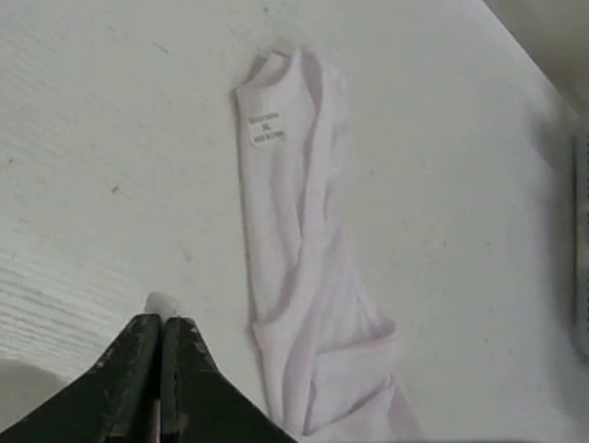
[INFO] estimated 3D distance, pixel 530,168 to pixel 476,349 (inches): 8.9
[INFO] more distant of pixel 446,391 / pixel 497,231: pixel 497,231
[INFO] depth order pixel 448,121 vs pixel 561,264 - farther: pixel 561,264
[INFO] nearer to lens (pixel 424,192 / pixel 530,168): pixel 424,192
[INFO] pixel 476,349 depth value (inches): 22.3
[INFO] true distance pixel 561,264 to pixel 497,231 (inches): 5.5
